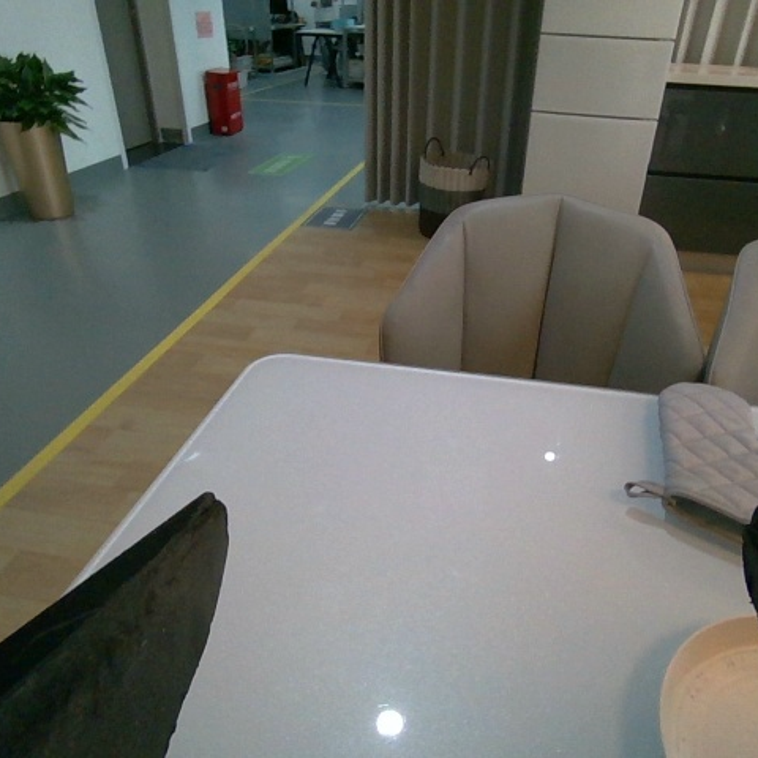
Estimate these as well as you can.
- claw tip to the plate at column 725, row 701 distance (centimeters): 44
